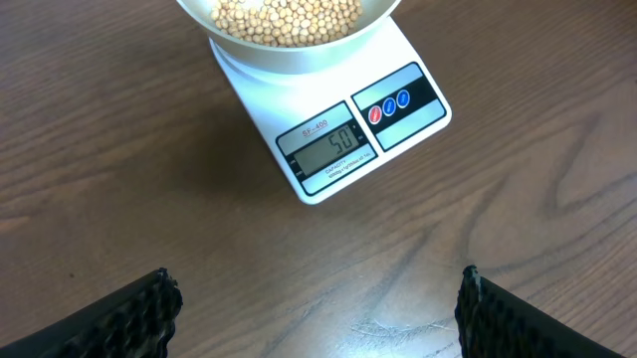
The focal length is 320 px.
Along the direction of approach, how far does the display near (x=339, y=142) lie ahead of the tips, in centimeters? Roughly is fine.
18
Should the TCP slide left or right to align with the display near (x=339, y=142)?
right
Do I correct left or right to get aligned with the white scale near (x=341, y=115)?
right
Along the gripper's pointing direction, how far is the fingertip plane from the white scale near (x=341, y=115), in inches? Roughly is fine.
8
